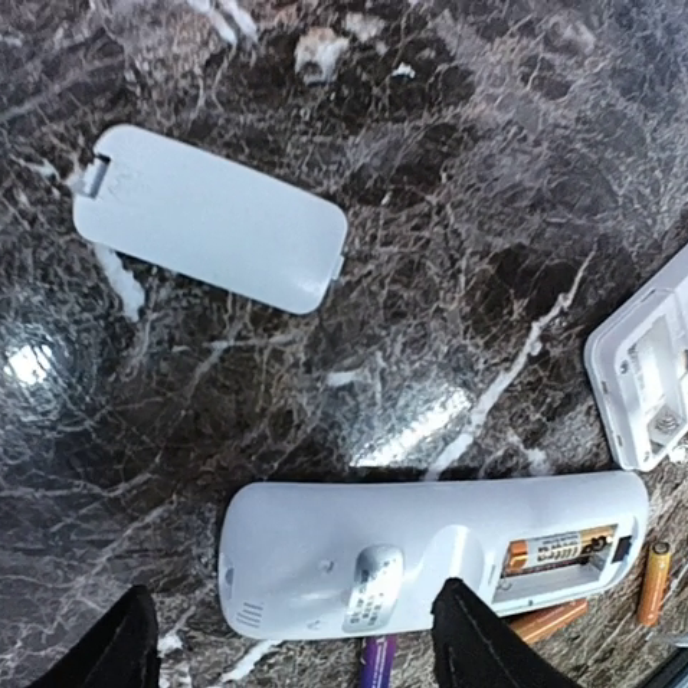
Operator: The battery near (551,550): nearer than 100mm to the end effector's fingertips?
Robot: yes
